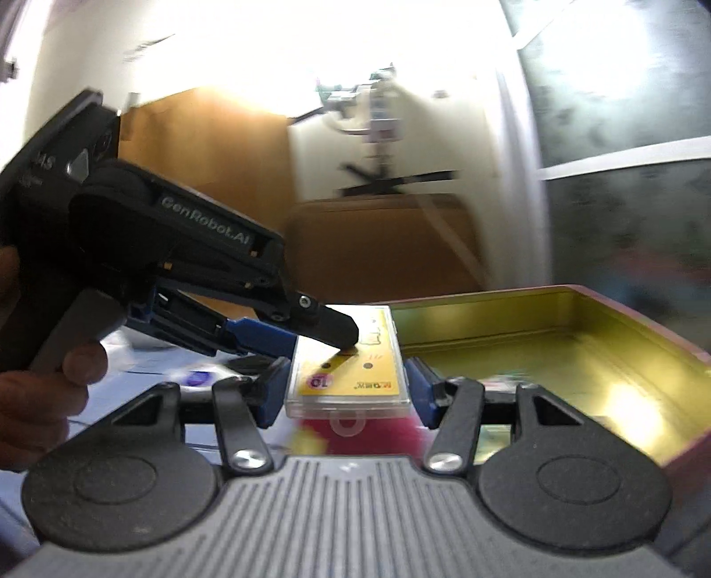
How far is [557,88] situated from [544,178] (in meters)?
0.181

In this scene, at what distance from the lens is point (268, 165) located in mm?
611

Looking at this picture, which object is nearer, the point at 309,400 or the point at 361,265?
the point at 309,400

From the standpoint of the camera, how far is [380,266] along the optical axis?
593 mm

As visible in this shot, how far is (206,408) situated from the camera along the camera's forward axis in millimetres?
79

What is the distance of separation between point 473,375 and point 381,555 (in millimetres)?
324

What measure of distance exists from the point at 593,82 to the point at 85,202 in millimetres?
568

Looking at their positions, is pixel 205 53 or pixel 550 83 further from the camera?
pixel 205 53

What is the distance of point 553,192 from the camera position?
1.667ft

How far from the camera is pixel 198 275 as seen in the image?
0.103 m

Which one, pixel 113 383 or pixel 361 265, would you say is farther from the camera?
pixel 361 265

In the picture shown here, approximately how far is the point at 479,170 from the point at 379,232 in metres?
0.260

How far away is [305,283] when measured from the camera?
0.617 metres

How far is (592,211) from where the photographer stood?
404 millimetres

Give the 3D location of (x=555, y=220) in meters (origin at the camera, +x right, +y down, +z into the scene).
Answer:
(0.390, -0.115, 0.517)

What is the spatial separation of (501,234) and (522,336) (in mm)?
328

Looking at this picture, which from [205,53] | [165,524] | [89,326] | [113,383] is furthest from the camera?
[205,53]

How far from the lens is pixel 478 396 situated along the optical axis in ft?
0.268

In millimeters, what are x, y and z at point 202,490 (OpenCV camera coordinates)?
(-25, 36, 44)

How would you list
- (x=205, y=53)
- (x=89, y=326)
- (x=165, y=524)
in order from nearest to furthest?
(x=165, y=524)
(x=89, y=326)
(x=205, y=53)

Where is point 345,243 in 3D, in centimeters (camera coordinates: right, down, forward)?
(0.0, -7.0, 60.2)

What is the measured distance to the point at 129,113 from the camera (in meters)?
0.585

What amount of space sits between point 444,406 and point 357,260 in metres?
0.515
